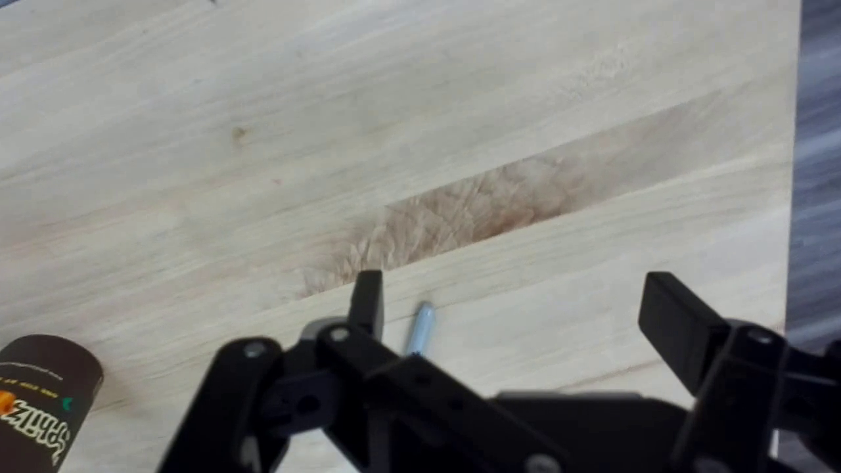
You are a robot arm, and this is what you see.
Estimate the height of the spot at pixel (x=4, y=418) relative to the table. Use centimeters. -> 7 cm
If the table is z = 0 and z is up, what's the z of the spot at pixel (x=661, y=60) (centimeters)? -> 0 cm
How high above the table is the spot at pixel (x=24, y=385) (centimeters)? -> 4 cm
